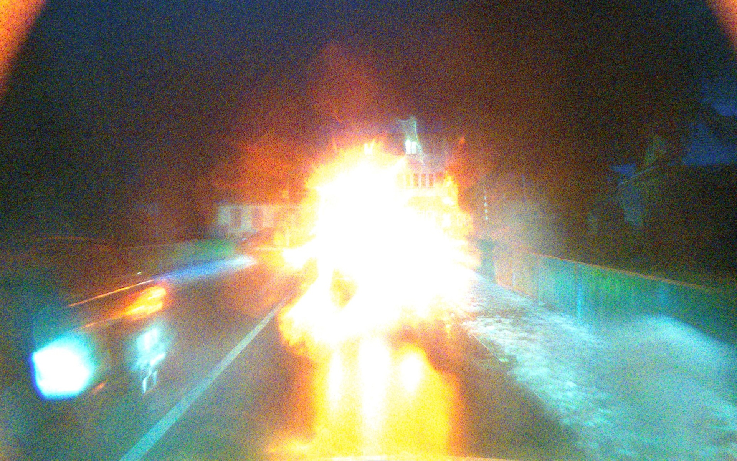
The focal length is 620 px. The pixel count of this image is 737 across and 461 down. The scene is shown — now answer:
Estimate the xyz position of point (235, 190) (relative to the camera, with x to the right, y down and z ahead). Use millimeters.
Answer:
(-17598, -4387, 78166)

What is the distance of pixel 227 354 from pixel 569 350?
4168 millimetres

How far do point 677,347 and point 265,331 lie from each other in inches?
218

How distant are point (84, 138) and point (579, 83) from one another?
2485cm

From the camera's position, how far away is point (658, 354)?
6.84m

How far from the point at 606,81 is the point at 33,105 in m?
22.2

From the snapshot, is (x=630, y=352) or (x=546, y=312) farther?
(x=546, y=312)

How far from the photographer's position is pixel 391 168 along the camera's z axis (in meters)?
61.2

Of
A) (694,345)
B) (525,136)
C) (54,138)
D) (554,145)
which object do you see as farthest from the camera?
(54,138)

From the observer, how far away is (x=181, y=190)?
2998 inches

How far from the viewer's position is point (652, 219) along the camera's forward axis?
2244 centimetres

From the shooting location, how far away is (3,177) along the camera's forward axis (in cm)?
1575

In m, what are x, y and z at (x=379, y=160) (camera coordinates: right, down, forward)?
(0.54, -6.32, 61.50)

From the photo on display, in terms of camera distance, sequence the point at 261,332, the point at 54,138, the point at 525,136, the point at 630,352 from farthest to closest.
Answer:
the point at 54,138 → the point at 525,136 → the point at 261,332 → the point at 630,352

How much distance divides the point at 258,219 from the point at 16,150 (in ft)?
156

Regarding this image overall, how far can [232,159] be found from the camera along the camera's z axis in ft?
262

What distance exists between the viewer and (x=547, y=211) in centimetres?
2498

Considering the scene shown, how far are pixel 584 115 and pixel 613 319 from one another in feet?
41.7

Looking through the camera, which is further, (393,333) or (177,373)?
(393,333)

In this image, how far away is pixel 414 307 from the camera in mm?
10522

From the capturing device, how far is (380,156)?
202 ft

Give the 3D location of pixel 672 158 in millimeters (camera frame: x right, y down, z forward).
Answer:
(10430, -2293, 21702)

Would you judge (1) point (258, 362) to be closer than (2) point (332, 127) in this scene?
Yes
